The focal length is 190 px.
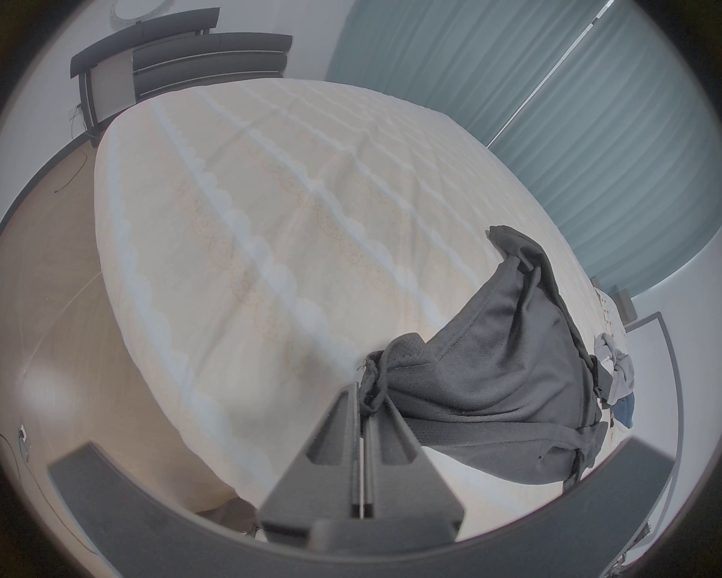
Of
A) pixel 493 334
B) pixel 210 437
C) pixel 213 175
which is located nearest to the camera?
pixel 210 437

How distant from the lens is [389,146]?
0.830 ft

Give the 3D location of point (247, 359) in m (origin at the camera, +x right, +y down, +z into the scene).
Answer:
(-0.058, 0.037, 0.089)

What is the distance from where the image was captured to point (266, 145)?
0.523ft

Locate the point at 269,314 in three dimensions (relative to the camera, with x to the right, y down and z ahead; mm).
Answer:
(-51, 14, 102)

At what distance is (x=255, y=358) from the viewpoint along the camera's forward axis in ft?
0.30

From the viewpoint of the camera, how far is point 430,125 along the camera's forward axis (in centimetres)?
47.2

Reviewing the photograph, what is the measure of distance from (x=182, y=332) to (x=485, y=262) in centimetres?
28.1

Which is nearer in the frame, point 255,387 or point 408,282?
point 255,387

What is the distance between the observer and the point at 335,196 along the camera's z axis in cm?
16.1

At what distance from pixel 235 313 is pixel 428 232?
180 mm

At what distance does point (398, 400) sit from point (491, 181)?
0.56m

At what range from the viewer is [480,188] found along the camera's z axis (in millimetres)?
334

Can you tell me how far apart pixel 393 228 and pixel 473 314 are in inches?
4.10

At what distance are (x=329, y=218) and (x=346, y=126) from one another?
0.21 metres

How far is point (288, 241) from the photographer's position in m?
0.12

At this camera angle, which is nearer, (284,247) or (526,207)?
(284,247)

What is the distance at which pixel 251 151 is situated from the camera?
0.486ft

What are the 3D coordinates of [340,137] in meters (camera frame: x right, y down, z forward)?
(-0.025, -0.196, 0.214)

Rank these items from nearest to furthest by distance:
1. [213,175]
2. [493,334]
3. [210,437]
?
[210,437], [213,175], [493,334]

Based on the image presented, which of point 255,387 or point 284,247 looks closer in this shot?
point 255,387

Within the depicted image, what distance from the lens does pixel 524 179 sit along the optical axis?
3.268ft

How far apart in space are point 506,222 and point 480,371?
32.1 cm
